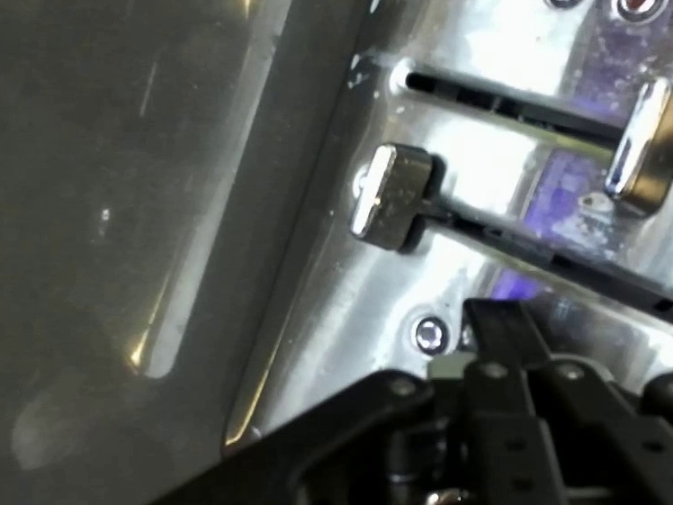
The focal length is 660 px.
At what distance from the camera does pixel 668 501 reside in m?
0.081

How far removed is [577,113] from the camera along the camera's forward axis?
0.527ft

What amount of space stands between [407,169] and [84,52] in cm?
10.1

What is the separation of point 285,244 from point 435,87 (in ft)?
0.261

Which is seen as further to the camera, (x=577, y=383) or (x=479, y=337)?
(x=479, y=337)

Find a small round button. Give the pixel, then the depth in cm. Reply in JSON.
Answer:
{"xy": [431, 334], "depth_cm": 18.4}

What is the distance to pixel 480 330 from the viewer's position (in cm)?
14.7

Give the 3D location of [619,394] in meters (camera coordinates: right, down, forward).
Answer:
(0.054, 0.027, 0.123)

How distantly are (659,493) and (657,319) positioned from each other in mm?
74

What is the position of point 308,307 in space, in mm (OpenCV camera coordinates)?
(-9, 18, 214)

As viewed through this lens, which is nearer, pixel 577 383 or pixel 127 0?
pixel 577 383

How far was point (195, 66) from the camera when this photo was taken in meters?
0.221

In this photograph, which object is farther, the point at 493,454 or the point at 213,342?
the point at 213,342

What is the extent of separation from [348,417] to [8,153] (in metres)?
0.141

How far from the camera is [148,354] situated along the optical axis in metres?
0.248

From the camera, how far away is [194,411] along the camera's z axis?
0.269 metres

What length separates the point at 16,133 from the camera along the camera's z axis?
0.196m

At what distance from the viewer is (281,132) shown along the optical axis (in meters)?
0.235
